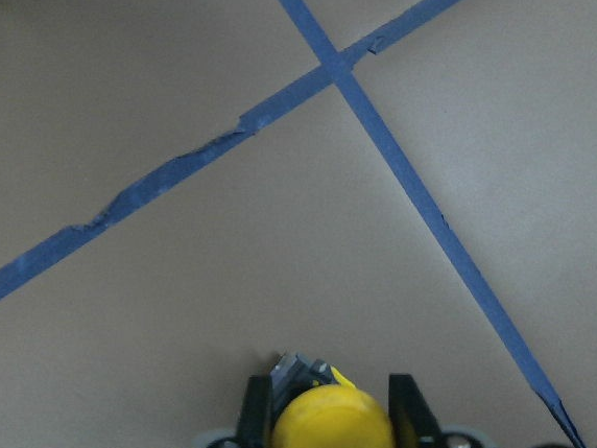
Distance of the surface at (484,330) relative to the surface at (567,177)?
(A) 0.090 m
(B) 0.329 m
(C) 0.172 m
(D) 0.047 m

(A)

distance from camera to the surface at (430,49)?
(A) 0.394 m
(B) 0.232 m

(B)

What is the true 3D distance from the surface at (457,277) to the surface at (325,329)?
(A) 0.043 m
(B) 0.026 m
(C) 0.070 m
(D) 0.016 m

(C)

Check whether the distance from the camera to the surface at (484,330) is below 0.1 m.
(A) Yes
(B) No

(B)

Depth check: is the surface at (286,445) in front of the surface at (457,277) from the camera's point of view?
(A) Yes
(B) No

(A)

Estimate the depth separation of the surface at (567,177) relative to the surface at (224,159).
(A) 0.077 m
(B) 0.042 m
(C) 0.143 m
(D) 0.023 m

(B)

Where along the depth axis is the surface at (325,329), counting from the camera?
(A) 0.036 m
(B) 0.065 m
(C) 0.119 m
(D) 0.216 m

(D)

